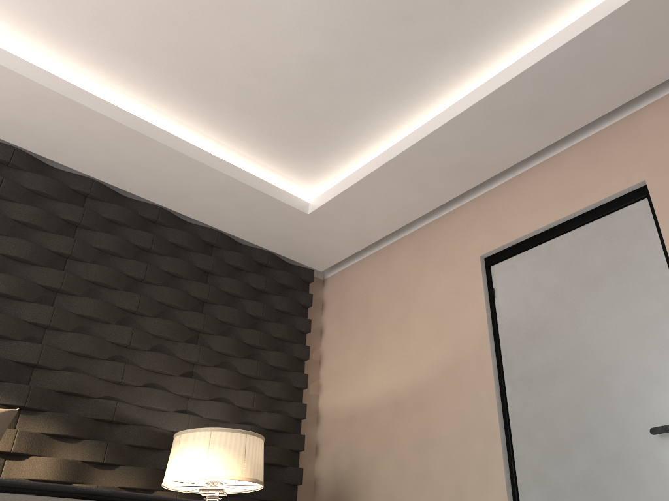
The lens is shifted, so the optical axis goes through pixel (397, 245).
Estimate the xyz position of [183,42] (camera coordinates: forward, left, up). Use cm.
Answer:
(271, 101, 95)

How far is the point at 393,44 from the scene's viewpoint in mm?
2747

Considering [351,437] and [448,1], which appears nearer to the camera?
[448,1]

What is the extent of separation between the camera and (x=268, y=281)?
3921 millimetres

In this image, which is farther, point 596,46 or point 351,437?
point 351,437

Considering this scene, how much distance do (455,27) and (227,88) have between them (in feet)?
3.94

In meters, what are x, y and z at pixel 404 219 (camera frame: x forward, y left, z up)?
(3.74, -0.04, 0.16)

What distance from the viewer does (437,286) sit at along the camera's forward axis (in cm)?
351

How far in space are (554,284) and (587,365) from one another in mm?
470

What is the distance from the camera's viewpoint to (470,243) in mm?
3435

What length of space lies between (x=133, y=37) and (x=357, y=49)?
40.9 inches

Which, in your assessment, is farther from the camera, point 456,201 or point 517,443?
point 456,201

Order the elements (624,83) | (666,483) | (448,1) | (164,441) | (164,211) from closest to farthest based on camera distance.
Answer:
(666,483)
(448,1)
(624,83)
(164,441)
(164,211)

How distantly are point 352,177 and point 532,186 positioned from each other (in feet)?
3.44

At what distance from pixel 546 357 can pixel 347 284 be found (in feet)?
5.74

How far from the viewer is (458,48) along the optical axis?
2778 millimetres

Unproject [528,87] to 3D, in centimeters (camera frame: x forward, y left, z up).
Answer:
(276, -63, 76)

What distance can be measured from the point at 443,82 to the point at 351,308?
5.83ft

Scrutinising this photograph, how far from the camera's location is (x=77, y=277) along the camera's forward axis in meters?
3.01

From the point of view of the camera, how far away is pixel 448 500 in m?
2.91

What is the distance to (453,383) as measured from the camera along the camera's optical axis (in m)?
3.16

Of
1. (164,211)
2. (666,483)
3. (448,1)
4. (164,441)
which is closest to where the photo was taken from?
(666,483)

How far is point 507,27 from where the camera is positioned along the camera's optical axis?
2680 mm
